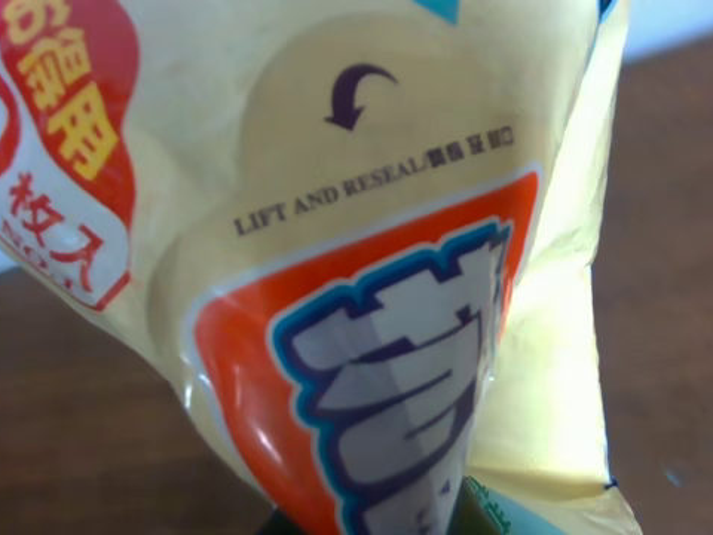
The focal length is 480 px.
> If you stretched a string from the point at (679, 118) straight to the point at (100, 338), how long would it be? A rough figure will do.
~14 inches.
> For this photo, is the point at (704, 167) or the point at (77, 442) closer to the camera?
The point at (704, 167).
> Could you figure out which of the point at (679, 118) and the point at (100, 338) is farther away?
The point at (100, 338).
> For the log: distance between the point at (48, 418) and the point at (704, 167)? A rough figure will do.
~15 inches.
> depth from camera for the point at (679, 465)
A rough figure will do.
~7 inches.
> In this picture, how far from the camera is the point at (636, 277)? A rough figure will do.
~8 inches.
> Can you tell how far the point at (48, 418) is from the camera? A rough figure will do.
~12 inches.
